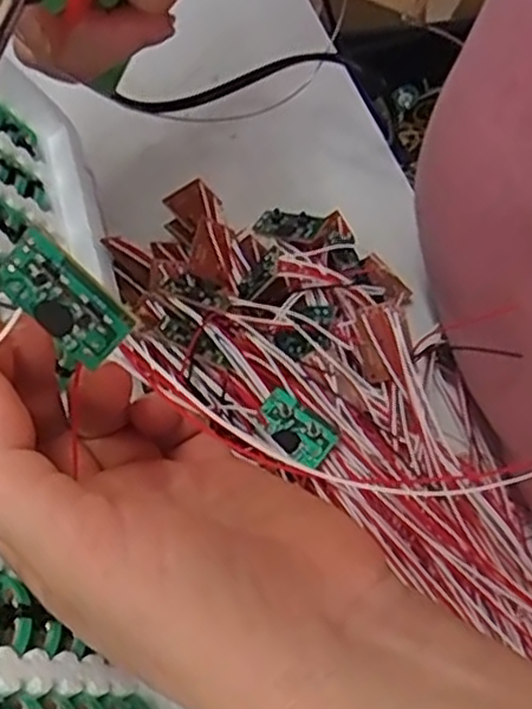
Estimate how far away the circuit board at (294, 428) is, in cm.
26.7
